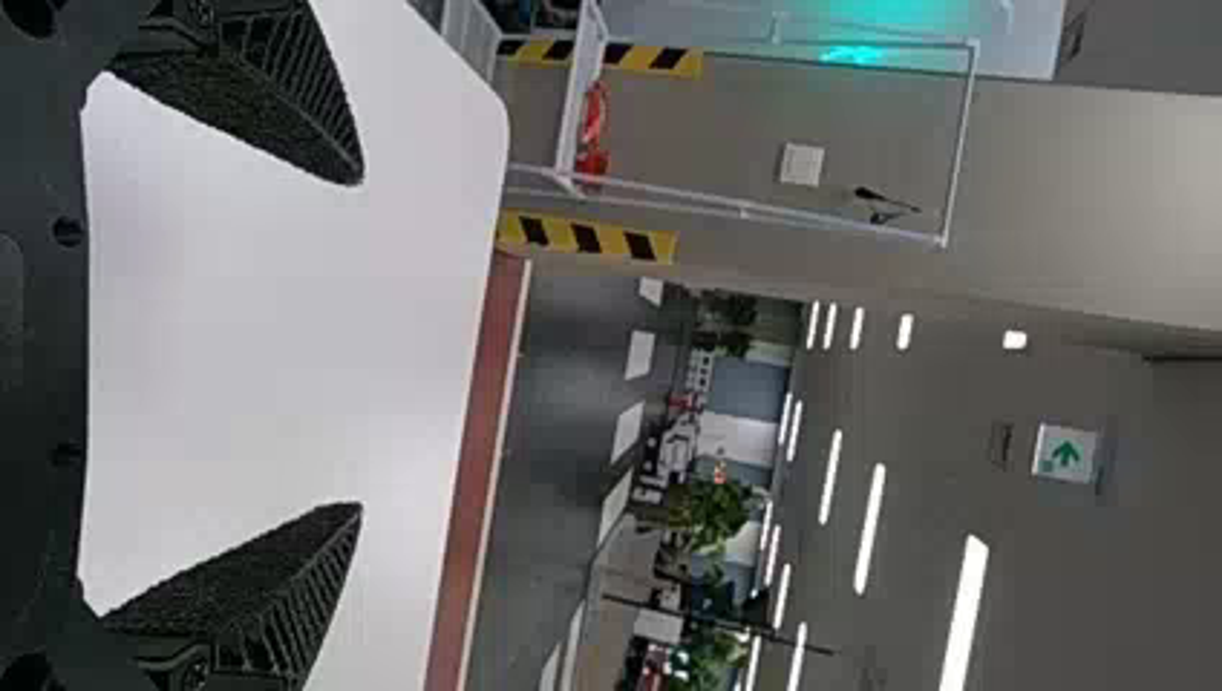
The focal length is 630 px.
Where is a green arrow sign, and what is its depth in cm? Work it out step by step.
Pixel: (1067, 456)
Opposite edges: (1063, 478), (1070, 427)
Size in the image = √((1070 − 1063)² + (478 − 427)²) = 51 px
Real size ≈ 22.9 cm
Distance = focal length × real size / size in the image = 630 × 22.9 / 51 = 282.9 cm
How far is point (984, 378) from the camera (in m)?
4.197
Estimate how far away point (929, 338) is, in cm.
549.3
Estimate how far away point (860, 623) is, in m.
6.000
